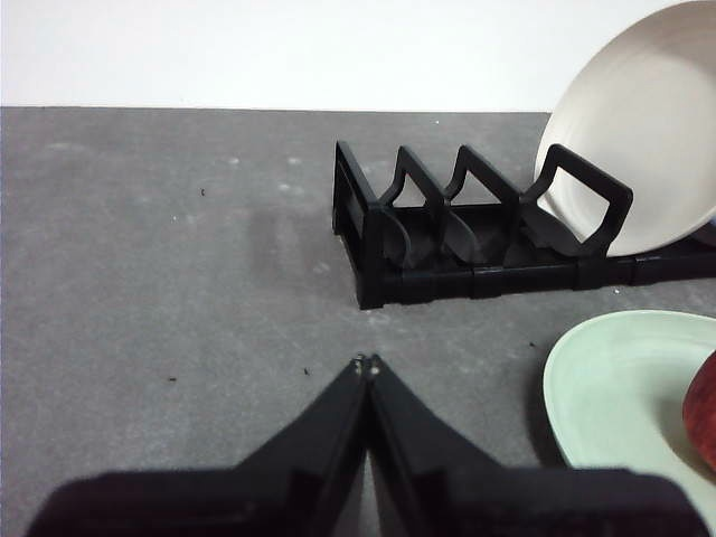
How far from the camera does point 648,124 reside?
40.4cm

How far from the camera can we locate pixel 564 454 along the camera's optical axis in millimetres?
226

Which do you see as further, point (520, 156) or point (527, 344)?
point (520, 156)

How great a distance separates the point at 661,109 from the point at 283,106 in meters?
0.482

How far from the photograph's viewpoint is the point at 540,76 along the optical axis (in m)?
0.763

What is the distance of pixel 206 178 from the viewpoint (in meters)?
0.500

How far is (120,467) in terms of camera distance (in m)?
0.233

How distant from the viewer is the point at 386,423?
94mm

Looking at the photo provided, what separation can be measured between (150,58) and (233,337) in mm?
502

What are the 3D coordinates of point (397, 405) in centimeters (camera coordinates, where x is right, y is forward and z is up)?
(0.6, 10.0, -2.7)

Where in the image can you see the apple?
(703, 414)

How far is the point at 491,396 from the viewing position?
0.940 feet

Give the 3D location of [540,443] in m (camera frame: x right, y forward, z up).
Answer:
(0.089, 0.262, -0.090)

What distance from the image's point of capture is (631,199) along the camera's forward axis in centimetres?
35.5

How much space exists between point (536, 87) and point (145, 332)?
682 mm

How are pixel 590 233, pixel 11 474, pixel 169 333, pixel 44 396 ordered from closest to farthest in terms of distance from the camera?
pixel 11 474, pixel 44 396, pixel 169 333, pixel 590 233

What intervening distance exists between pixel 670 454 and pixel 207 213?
1.219ft

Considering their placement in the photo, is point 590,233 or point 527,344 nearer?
point 527,344
